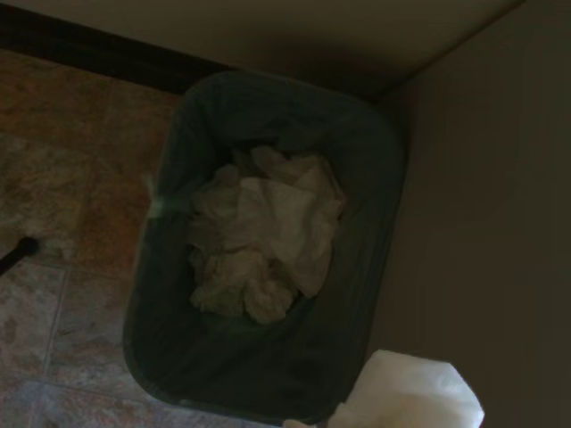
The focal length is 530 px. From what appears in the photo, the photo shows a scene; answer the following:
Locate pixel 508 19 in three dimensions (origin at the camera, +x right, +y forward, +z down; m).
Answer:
(0.179, 0.450, -0.165)

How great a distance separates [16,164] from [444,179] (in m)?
0.776

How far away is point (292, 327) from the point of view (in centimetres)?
81.2

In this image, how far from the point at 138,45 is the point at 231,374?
553mm

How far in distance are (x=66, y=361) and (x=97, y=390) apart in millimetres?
76

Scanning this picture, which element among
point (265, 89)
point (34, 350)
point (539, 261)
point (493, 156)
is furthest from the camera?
point (34, 350)

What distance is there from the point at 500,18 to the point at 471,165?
129mm

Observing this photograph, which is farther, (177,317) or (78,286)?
(78,286)

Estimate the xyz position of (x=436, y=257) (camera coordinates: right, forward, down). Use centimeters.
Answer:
(13.2, 49.2, 3.7)

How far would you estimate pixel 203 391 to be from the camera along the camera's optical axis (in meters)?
0.619

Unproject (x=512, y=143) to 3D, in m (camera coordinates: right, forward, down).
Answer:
(0.166, 0.407, -0.056)

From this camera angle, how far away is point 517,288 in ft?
1.206

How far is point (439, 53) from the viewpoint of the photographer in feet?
1.907

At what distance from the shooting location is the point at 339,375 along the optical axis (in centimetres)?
64.0

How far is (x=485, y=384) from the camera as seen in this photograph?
1.248 ft

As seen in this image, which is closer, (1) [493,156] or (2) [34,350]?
(1) [493,156]

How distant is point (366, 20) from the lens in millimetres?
560

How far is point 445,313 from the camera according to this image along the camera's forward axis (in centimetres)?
45.6

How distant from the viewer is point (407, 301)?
53.4 centimetres

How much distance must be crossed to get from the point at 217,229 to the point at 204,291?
102mm

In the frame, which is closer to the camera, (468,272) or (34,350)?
(468,272)

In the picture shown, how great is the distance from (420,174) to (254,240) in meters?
0.329

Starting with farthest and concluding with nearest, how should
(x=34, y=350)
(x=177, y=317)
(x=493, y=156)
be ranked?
1. (x=34, y=350)
2. (x=177, y=317)
3. (x=493, y=156)
